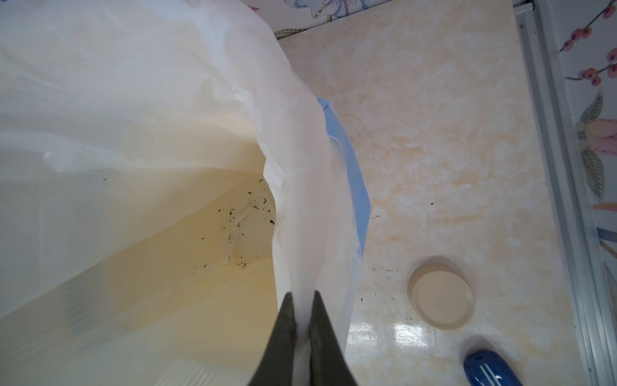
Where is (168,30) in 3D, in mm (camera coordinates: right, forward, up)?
(-60, 97, 65)

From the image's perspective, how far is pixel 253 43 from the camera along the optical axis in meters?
0.09

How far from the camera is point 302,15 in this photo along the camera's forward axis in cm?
35.9

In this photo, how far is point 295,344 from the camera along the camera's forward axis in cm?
7.4

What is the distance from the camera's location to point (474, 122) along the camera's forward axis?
321 millimetres

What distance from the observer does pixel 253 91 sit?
3.82 inches

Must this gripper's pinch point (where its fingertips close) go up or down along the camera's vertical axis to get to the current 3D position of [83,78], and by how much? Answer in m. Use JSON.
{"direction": "up", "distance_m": 0.106}

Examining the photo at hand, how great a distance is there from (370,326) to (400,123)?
0.31 m

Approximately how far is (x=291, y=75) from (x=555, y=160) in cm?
41.6

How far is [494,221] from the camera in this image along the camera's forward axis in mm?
311

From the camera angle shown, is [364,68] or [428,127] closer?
[428,127]

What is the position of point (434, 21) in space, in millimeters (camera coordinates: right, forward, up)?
(209, 338, 239)

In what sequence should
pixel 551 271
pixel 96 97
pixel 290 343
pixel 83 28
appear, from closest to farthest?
pixel 290 343 < pixel 83 28 < pixel 96 97 < pixel 551 271

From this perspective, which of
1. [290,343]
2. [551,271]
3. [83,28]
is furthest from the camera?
[551,271]

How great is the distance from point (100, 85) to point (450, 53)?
0.42m

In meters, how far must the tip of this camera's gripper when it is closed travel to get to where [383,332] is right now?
0.33

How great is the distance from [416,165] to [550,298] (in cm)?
23.8

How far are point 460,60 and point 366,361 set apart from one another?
1.527 feet

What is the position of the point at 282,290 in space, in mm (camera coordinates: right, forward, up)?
(-8, 92, -42)

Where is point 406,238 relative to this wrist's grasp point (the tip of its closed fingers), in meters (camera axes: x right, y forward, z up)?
(0.165, 0.244, -0.028)

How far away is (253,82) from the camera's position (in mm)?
96

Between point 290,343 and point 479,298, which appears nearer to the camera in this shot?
point 290,343

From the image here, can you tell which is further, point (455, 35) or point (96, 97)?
point (455, 35)

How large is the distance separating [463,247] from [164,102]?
15.78 inches

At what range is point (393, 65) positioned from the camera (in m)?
0.35

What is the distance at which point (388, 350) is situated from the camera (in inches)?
13.49

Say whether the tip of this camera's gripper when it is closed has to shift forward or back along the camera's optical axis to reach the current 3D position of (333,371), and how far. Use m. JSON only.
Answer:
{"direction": "back", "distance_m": 0.037}
